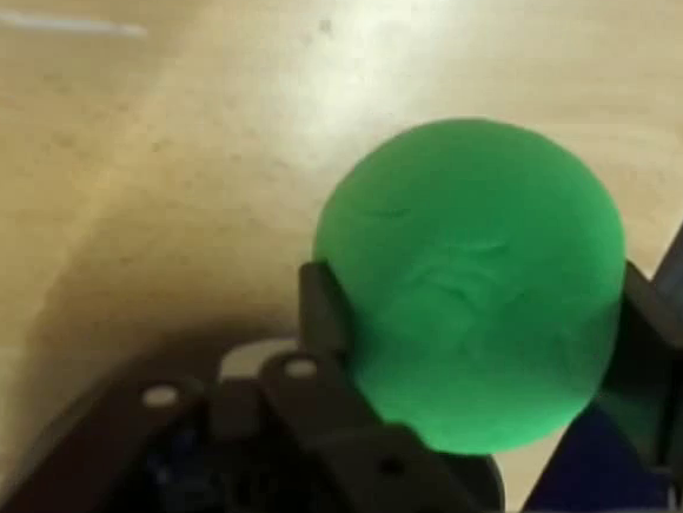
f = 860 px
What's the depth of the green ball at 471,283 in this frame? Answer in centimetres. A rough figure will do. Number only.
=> 14
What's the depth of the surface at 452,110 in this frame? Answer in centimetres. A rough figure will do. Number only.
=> 26
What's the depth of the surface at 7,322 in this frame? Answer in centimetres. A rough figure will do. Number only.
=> 24
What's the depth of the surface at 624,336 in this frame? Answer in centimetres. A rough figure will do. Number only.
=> 15
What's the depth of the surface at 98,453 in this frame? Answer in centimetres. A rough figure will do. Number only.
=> 10
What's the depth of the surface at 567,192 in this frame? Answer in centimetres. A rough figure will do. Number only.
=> 15
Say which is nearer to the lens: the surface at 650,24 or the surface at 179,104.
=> surface at 179,104
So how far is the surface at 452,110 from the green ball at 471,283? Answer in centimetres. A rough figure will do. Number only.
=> 13
